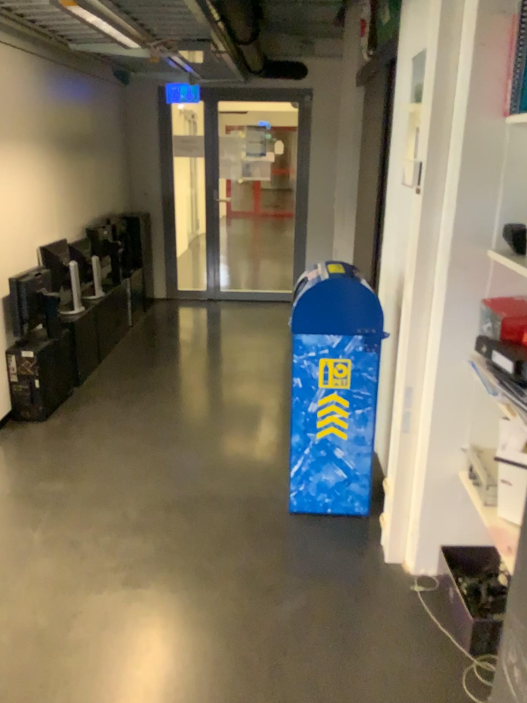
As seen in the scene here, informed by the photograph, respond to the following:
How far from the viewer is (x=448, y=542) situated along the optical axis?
7.51 feet

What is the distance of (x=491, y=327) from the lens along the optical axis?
6.12 ft

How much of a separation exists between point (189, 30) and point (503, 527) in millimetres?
2631

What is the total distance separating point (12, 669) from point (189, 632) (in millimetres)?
554

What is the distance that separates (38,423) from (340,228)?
2788 mm

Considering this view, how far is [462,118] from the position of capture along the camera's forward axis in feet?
5.99

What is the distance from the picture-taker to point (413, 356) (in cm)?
217

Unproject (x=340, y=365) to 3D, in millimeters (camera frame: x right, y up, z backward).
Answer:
(316, -55, -2481)

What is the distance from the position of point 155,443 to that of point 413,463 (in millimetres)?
1586

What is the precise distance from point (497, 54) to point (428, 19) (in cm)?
73

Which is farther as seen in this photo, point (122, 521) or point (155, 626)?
point (122, 521)

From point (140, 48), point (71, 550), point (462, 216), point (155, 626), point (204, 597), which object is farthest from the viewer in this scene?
point (140, 48)

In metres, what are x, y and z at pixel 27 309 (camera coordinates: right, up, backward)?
(-1.39, 0.25, -3.58)

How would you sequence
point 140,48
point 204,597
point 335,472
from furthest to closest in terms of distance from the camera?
point 140,48 → point 335,472 → point 204,597

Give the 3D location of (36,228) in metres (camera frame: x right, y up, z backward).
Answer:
(-1.42, 0.77, -3.78)

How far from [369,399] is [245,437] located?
1.09 m

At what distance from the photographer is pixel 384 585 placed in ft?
7.51

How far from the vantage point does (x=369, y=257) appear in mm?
4237

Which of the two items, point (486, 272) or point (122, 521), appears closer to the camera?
point (486, 272)

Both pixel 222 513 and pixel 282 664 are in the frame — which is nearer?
pixel 282 664

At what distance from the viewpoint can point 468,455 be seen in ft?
6.81

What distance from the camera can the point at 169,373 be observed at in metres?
4.36

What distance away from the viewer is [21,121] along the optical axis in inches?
137
